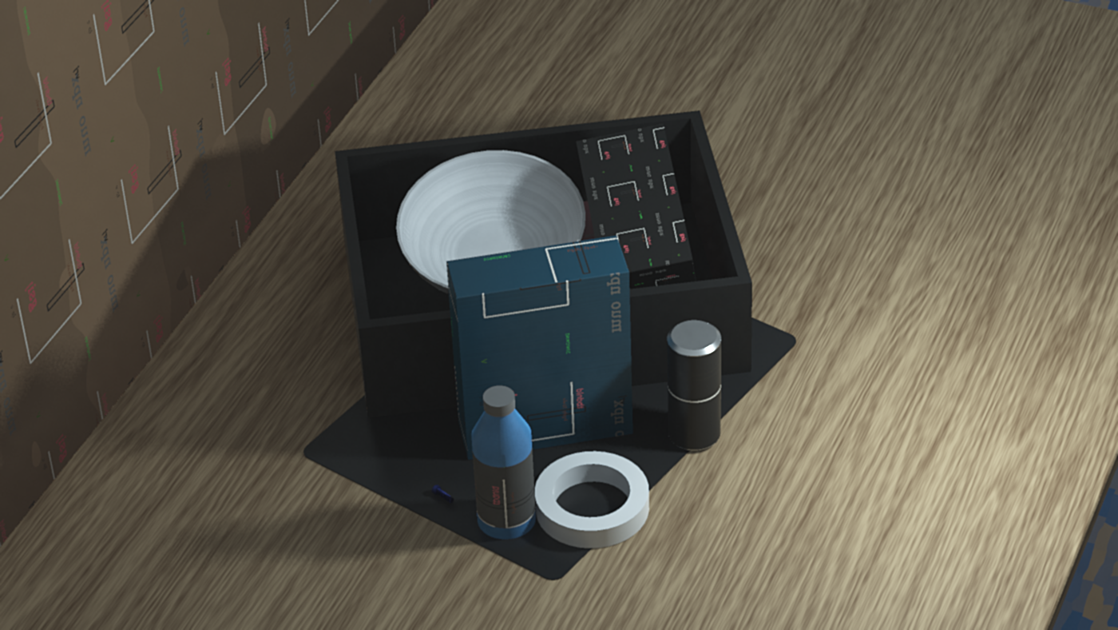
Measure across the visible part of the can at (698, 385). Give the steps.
Actual span ≈ 5.2 cm
Endpoints: (668, 385), (720, 385)
Span in pixels = 720 − 668 = 52 px
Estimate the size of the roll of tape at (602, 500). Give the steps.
Actual span ≈ 11.1 cm
Endpoints: (535, 500), (648, 500)
Span in pixels = 648 − 535 = 113 px
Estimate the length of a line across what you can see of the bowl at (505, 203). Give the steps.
Actual span ≈ 19.1 cm
Endpoints: (401, 246), (569, 178)
Span in pixels = √((569 − 401)² + (246 − 178)²) = 181 px
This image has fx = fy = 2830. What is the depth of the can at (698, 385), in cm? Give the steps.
Distance from the camera = focal length × actual span ÷ span in pixels = 2830 × 5.2 ÷ 52 = 283.0 cm
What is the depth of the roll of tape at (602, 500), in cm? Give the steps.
Distance from the camera = focal length × actual span ÷ span in pixels = 2830 × 11.1 ÷ 113 = 278.0 cm
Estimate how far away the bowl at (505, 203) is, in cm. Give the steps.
Distance from the camera = focal length × actual span ÷ span in pixels = 2830 × 19.1 ÷ 181 = 298.6 cm
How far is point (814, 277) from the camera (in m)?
3.055
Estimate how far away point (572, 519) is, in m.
2.748
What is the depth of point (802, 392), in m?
2.915
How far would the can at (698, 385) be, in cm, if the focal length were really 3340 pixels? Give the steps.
Distance from the camera = focal length × actual span ÷ span in pixels = 3340 × 5.2 ÷ 52 = 334.0 cm
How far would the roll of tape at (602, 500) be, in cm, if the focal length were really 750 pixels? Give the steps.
Distance from the camera = focal length × actual span ÷ span in pixels = 750 × 11.1 ÷ 113 = 73.7 cm
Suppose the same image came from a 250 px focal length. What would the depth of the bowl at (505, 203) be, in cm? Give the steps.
Distance from the camera = focal length × actual span ÷ span in pixels = 250 × 19.1 ÷ 181 = 26.4 cm
